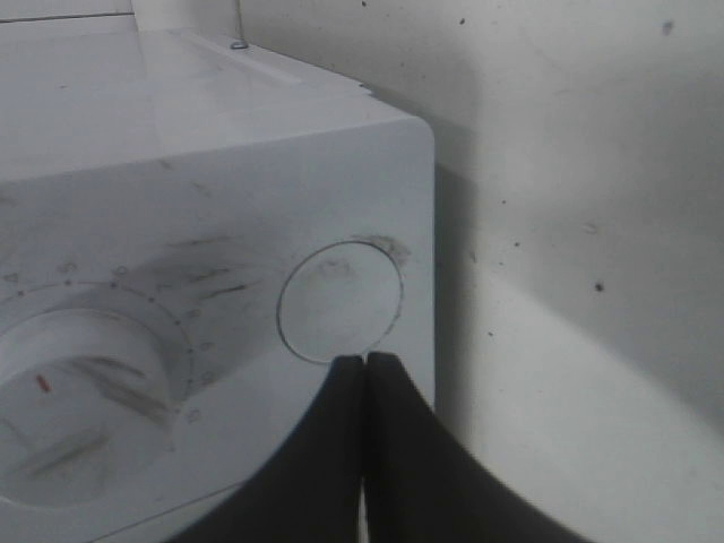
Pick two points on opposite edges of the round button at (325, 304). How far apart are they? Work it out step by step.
True size ≈ 3.6 cm
Opposite edges: (277, 320), (403, 280)
Size in the image = √((403 − 277)² + (320 − 280)²) = 132 px
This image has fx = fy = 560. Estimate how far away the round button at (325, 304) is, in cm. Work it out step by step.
Depth = focal length × true size ÷ size in the image = 560 × 3.6 ÷ 132 = 15.3 cm
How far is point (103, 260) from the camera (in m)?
0.118
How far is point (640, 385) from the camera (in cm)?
12.1
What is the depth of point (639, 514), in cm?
13.0
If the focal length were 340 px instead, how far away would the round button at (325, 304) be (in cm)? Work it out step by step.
Depth = focal length × true size ÷ size in the image = 340 × 3.6 ÷ 132 = 9.3 cm
